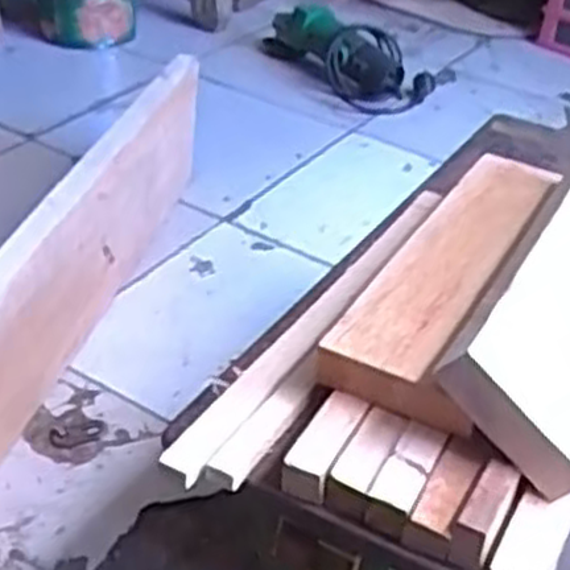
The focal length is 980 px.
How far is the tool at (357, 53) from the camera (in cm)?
144.2
